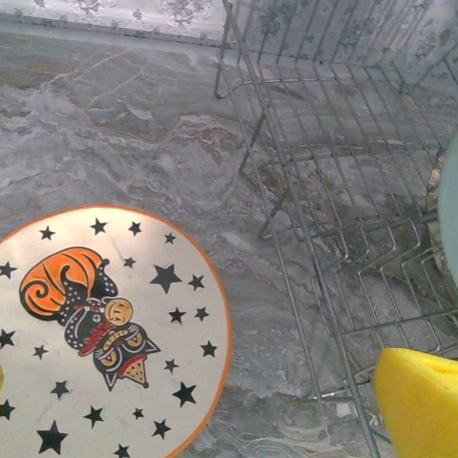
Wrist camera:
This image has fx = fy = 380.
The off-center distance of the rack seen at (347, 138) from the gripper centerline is 7.8 inches right.
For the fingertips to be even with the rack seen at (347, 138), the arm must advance 15.6 inches.
